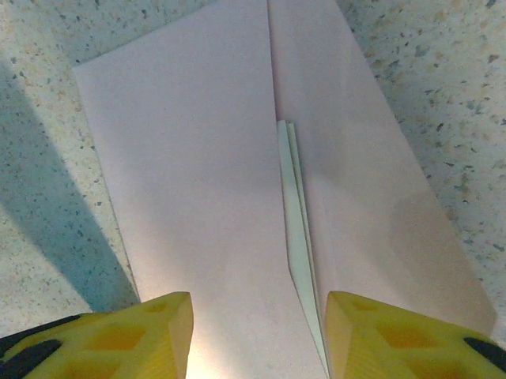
Q1. Horizontally in the frame, is the hand to the right or left of the envelope near 182,158?
A1. right

Q2. Direction check: does moving the envelope near 182,158 to the letter near 295,229 mean going left or right in the image?
A2. right

Q3. In this photo, which way must the envelope near 182,158 travel vertically to reach the letter near 295,229: up or down?
A3. down

